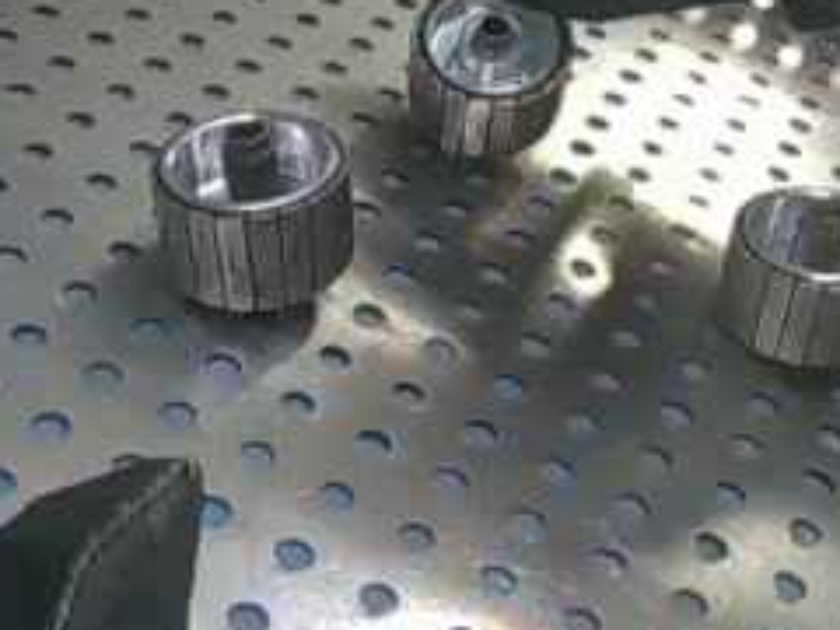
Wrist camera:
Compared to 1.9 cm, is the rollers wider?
yes

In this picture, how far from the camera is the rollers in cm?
about 24.0 cm

